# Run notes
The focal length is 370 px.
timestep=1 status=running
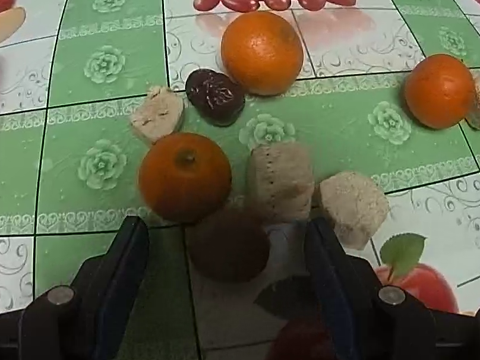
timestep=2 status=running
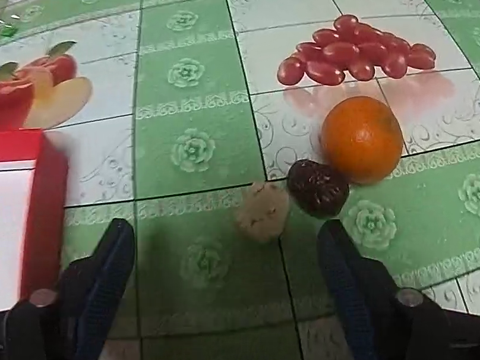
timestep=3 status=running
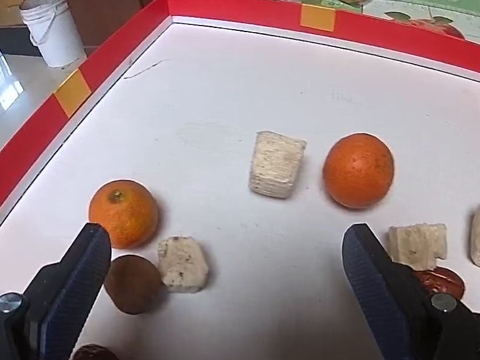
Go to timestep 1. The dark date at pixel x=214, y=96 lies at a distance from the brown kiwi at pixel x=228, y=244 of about 58 millimeters.
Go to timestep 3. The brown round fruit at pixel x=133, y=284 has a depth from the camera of 124 millimeters.
